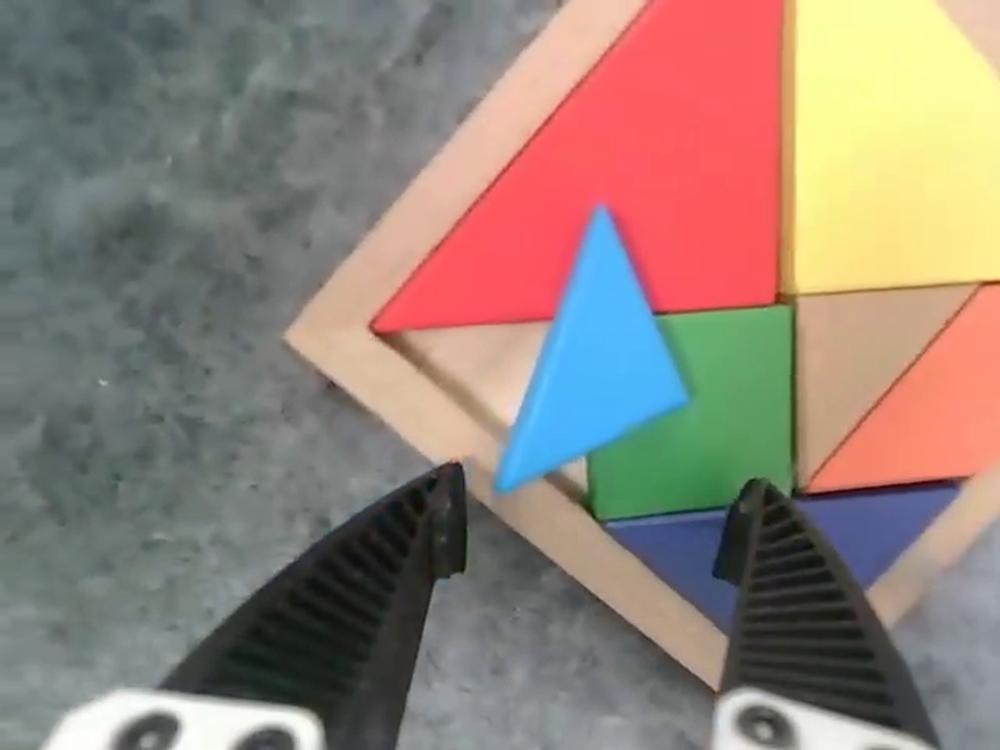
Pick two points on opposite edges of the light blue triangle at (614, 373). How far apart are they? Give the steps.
Real size ≈ 2.7 cm
Edge pixels: (543, 346), (688, 401)
Apparent size = √((688 - 543)² + (401 - 346)²) = 155 px
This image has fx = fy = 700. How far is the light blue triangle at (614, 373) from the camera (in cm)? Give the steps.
Depth = focal length × real size / apparent size = 700 × 2.7 / 155 = 12.2 cm
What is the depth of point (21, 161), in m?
0.116
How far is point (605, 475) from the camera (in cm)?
12.5
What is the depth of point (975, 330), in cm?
12.6
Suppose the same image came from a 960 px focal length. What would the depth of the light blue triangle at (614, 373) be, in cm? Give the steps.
Depth = focal length × real size / apparent size = 960 × 2.7 / 155 = 16.7 cm
